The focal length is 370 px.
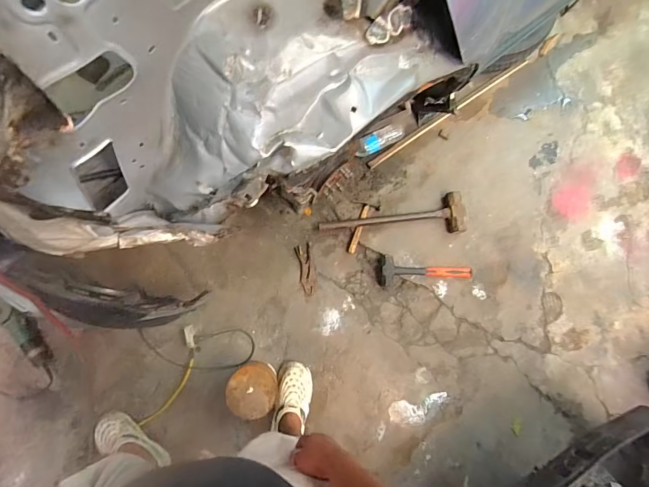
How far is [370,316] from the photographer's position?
1.46m

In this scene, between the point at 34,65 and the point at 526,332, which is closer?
the point at 34,65

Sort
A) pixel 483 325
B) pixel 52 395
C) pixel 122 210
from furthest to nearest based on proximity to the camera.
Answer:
pixel 483 325
pixel 52 395
pixel 122 210

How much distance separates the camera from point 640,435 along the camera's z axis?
110.1cm

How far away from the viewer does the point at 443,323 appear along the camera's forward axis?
58.08 inches

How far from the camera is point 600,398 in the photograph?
152.3 cm

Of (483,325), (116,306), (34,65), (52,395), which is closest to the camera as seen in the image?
(34,65)

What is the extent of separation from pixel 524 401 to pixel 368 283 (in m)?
0.77

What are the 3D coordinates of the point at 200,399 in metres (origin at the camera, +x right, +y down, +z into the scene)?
(-0.445, 0.556, 1.303)

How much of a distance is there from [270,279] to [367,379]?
0.53 m

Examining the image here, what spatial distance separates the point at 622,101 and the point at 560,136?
0.28 metres

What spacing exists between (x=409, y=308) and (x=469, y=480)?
655mm

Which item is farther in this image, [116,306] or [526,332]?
[526,332]

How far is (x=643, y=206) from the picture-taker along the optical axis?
155.1 centimetres

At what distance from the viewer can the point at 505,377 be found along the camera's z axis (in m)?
1.47

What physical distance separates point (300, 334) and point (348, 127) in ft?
3.07

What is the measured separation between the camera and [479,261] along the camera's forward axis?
59.64 inches

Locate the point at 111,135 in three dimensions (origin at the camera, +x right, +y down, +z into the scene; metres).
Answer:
(-0.350, -0.176, 0.595)

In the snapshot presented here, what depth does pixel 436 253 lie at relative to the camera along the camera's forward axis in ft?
5.02

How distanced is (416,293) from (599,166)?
0.94m

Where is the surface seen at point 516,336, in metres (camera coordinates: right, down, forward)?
(0.761, 0.372, 1.490)

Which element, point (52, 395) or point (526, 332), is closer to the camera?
point (52, 395)

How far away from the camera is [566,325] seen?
151.1 cm
